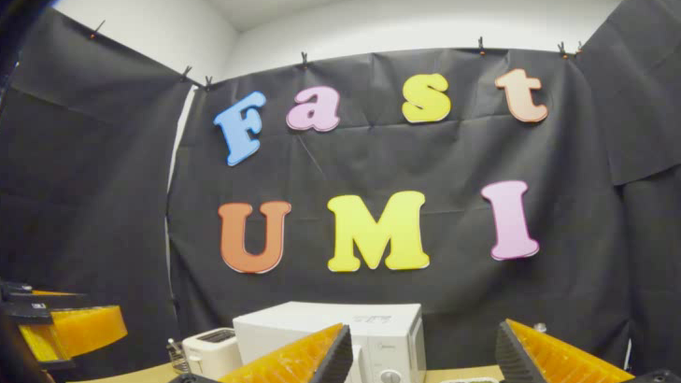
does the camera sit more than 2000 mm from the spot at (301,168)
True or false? false
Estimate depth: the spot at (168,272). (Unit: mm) approx. 1074 mm
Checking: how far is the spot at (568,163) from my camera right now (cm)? approx. 81.6 cm
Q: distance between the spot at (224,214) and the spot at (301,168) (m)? approx. 0.367 m
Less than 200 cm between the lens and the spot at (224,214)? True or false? true
